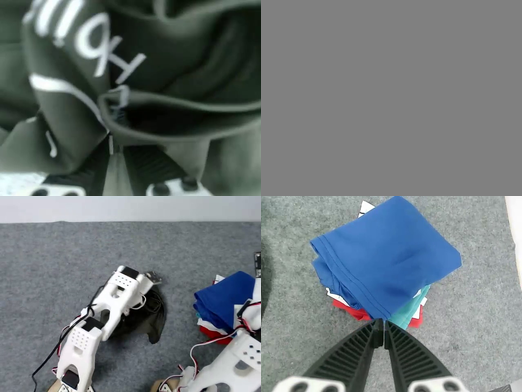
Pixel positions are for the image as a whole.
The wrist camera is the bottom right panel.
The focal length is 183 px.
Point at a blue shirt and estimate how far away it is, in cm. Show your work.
Pixel: (387, 265)
Edges: (331, 292), (428, 222)
Apparent size = √((428 − 331)² + (292 − 222)²) = 120 px
Physical size ≈ 17.1 cm
Distance = focal length × physical size / apparent size = 183 × 17.1 / 120 = 26.1 cm
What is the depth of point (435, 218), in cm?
36.8
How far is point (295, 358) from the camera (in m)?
0.271
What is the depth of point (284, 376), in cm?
26.4
